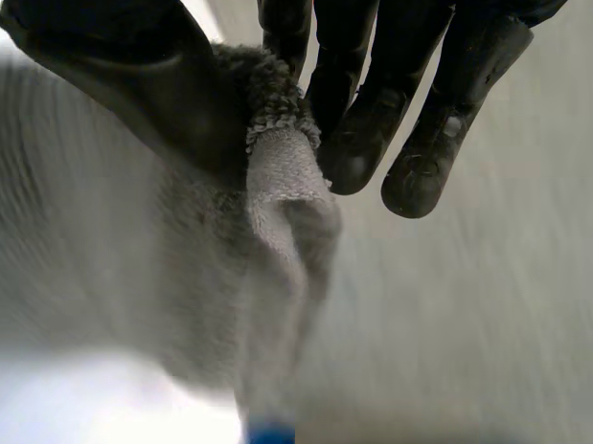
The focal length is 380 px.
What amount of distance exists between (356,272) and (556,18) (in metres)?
0.475

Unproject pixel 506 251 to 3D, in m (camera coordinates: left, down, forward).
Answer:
(-0.343, 0.048, 0.617)

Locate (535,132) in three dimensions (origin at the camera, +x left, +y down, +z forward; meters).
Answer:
(-0.346, -0.129, 0.544)

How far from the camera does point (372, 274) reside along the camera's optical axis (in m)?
0.698

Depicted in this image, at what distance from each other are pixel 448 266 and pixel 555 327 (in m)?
0.207

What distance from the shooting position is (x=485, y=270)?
63.8 cm

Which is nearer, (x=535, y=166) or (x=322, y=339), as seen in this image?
(x=535, y=166)

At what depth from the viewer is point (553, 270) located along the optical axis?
0.609 m

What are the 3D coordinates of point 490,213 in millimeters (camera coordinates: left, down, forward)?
(-308, -13, 603)

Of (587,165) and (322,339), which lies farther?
(322,339)

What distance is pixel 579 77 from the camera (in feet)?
1.664

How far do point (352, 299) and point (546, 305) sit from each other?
1.074 ft

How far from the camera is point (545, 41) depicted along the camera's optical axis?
0.501 metres

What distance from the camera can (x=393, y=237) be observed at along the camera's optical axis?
2.169 feet

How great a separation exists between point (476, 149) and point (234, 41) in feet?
1.356

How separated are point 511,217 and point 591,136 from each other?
152 millimetres

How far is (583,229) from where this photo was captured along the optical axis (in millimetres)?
574

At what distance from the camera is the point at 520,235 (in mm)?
602

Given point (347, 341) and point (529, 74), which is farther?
point (347, 341)

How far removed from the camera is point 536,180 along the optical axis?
56.6 centimetres

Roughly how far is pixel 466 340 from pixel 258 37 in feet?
2.096
